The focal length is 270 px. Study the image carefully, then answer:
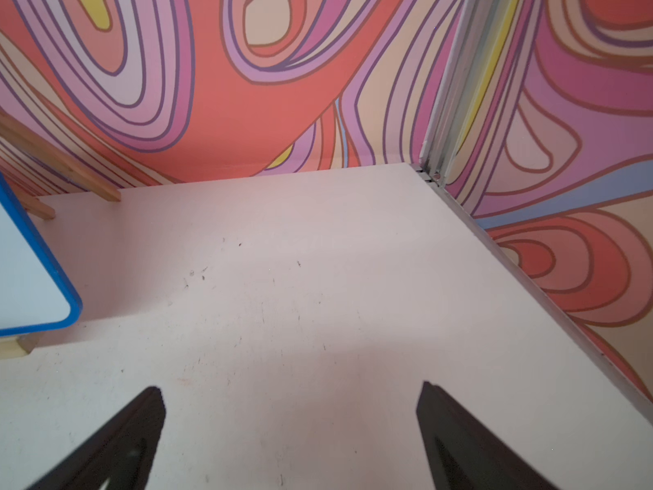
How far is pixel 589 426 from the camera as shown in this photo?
0.201m

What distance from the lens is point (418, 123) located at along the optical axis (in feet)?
1.419

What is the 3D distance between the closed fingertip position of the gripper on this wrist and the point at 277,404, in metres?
0.106

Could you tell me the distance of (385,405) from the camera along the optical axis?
0.633 feet

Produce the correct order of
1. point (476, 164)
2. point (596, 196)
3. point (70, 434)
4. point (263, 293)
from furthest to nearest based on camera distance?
point (476, 164), point (596, 196), point (263, 293), point (70, 434)

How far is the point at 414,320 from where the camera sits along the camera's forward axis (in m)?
0.245

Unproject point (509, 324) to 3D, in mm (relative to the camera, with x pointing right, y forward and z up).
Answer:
(153, 251, -63)

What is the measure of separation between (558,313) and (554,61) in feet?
0.759

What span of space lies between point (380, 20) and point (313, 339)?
1.158ft

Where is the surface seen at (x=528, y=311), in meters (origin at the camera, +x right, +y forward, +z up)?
(0.175, 0.261, -0.054)

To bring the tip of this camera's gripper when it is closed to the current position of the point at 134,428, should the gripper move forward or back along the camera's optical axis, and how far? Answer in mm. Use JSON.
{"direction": "back", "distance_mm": 28}

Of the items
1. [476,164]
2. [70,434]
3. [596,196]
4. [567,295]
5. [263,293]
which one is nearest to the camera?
[70,434]

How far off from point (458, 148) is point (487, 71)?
91mm

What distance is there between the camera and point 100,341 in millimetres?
200

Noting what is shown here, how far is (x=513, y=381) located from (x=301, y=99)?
1.183ft

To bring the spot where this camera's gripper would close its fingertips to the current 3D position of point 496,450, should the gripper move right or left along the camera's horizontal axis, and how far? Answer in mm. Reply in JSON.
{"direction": "right", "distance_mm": 51}

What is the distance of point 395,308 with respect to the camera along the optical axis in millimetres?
253

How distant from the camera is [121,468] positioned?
61 mm

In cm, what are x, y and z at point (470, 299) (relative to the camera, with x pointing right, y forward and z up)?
(13.0, 26.7, -4.6)

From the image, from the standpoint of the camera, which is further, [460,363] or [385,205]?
[385,205]

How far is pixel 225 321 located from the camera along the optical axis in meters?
0.226

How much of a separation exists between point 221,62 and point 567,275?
0.439m

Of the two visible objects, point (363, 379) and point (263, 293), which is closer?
point (363, 379)

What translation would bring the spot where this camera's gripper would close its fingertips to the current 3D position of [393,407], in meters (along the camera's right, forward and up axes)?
(0.054, 0.098, -0.053)

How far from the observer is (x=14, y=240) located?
139 millimetres

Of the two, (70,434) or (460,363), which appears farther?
(460,363)

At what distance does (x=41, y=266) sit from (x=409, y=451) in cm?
25.1
